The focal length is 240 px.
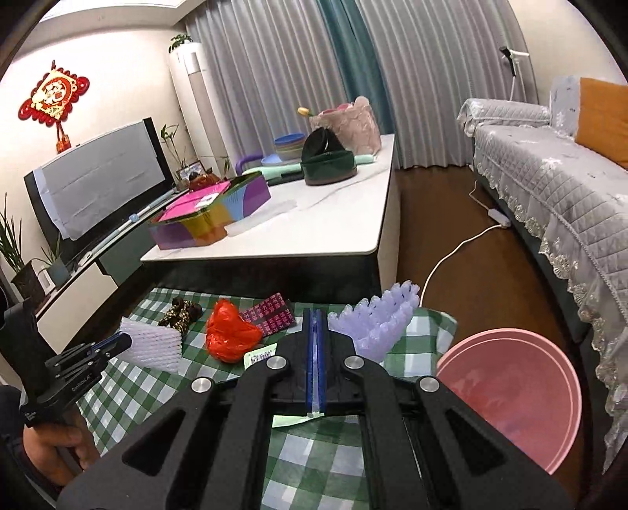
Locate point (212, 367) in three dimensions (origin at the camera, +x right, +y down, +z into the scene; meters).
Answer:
(-0.152, 0.166, 0.314)

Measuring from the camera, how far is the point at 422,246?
3.100 feet

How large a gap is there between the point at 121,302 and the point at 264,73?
218.0 centimetres

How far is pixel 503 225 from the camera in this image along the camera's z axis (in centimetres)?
85.4

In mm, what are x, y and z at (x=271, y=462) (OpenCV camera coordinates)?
(-44, 217, 184)

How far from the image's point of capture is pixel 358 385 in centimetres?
7.1

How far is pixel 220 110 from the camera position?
5.821 ft

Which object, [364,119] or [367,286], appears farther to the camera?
[364,119]

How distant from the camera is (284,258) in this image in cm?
33.8

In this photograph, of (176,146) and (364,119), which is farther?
(176,146)

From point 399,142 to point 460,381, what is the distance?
195.8cm

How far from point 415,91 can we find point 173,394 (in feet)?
7.245

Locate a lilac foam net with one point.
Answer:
[377,322]

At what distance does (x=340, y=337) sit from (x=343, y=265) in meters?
0.219

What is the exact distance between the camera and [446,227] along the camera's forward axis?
1016 mm

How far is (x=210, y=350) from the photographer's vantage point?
0.977 ft

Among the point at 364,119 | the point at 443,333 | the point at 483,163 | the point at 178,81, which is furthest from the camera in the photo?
the point at 178,81

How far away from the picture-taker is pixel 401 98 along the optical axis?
155.4cm

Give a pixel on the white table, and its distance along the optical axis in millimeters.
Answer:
(334, 220), 384 millimeters

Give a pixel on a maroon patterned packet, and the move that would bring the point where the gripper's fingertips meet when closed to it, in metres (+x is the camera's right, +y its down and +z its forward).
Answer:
(271, 316), offset (-0.065, 0.053, 0.226)
